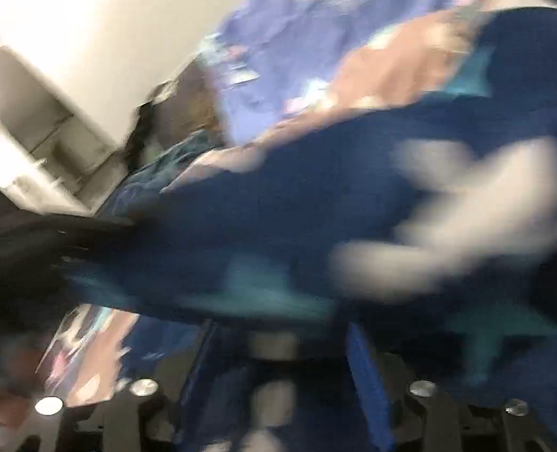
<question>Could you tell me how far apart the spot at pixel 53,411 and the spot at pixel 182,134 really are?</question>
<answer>Somewhere around 1347 millimetres.</answer>
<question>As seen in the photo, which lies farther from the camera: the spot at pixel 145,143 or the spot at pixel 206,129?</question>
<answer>The spot at pixel 145,143 is more distant.</answer>
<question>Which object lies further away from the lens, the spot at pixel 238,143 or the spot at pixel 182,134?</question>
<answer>The spot at pixel 182,134, it's more distant.</answer>
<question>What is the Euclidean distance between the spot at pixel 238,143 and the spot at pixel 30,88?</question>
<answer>That's roughly 3143 millimetres.</answer>
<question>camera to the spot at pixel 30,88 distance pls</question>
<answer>Close to 2501 millimetres.</answer>
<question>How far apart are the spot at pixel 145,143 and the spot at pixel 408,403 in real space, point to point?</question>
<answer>Approximately 1556 millimetres.</answer>
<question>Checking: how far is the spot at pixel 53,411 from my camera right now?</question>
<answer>It's about 59 millimetres away.</answer>
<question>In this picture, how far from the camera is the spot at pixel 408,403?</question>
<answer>Roughly 70 millimetres.</answer>
